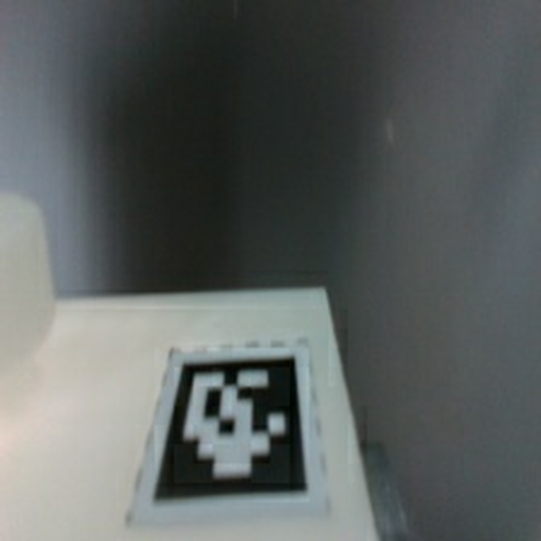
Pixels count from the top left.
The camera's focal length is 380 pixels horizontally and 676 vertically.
The spot at (88, 100) is how far from the camera (cm)? No need to be exact. Answer: Around 12 cm.
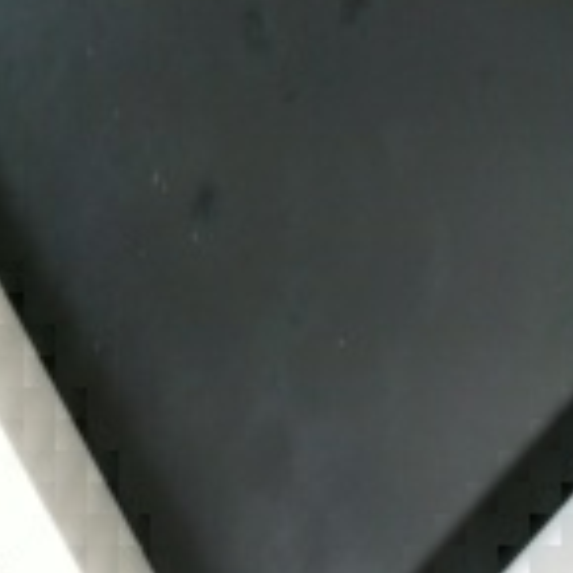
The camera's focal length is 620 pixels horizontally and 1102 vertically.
The spot at (81, 424) is how far from the camera (cm)? No need to be exact. Answer: Around 21 cm.
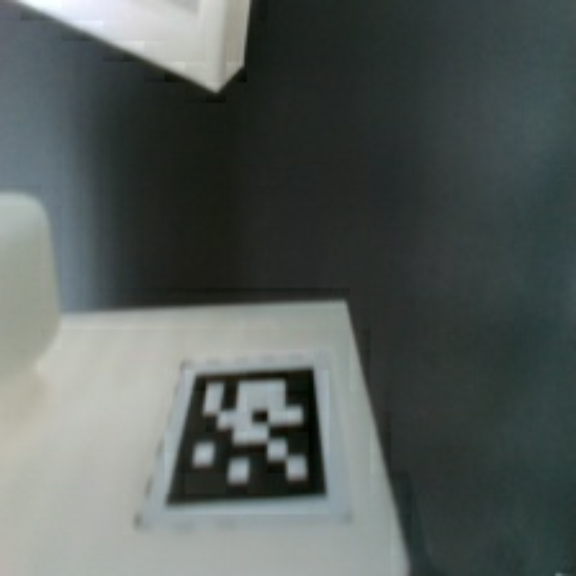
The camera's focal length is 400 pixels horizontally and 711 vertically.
The spot at (230, 101) is how far from the camera (cm)? No need to be exact. Answer: Around 12 cm.
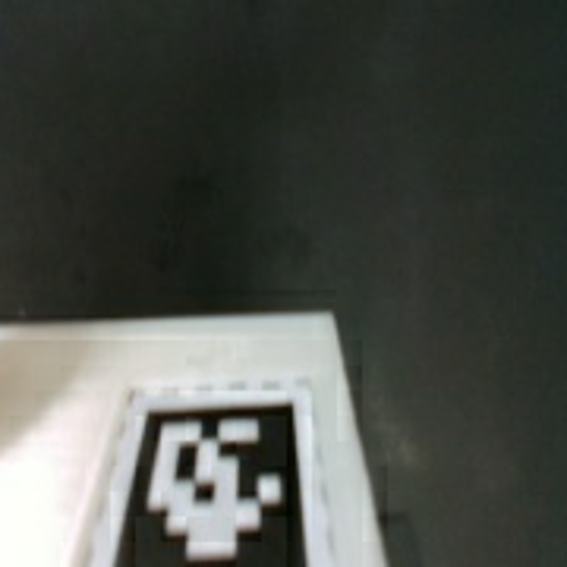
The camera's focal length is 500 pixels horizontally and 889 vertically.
The spot at (152, 218) is how far from the camera (cm)? No need to be exact. Answer: Around 13 cm.
